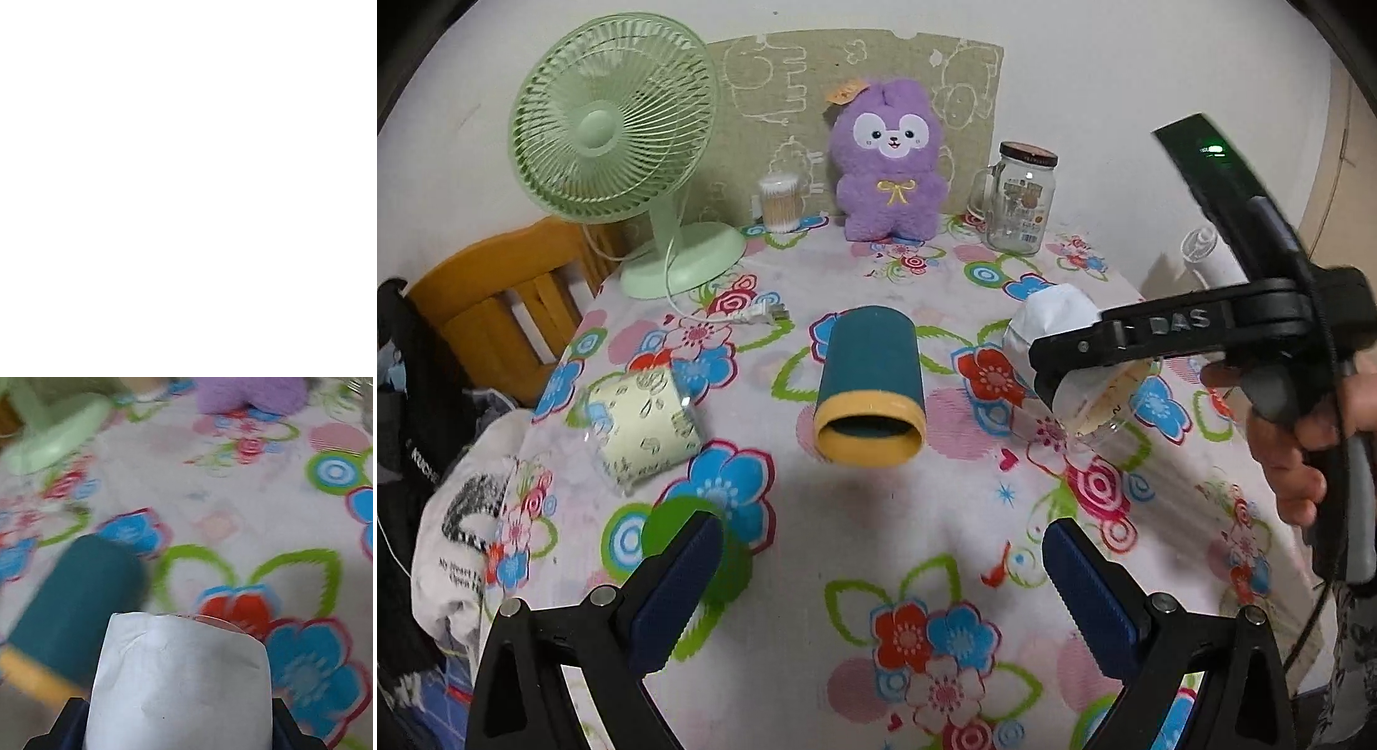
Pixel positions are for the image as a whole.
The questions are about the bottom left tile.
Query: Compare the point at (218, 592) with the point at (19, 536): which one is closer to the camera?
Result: The point at (218, 592).
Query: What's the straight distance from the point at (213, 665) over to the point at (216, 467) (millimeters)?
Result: Roughly 246 millimeters.
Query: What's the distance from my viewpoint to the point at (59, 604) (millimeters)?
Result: Roughly 196 millimeters.
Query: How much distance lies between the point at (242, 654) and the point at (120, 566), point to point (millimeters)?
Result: Roughly 133 millimeters.
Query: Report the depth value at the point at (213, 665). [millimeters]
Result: Roughly 91 millimeters.
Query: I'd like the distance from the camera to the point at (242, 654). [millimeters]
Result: Roughly 97 millimeters.
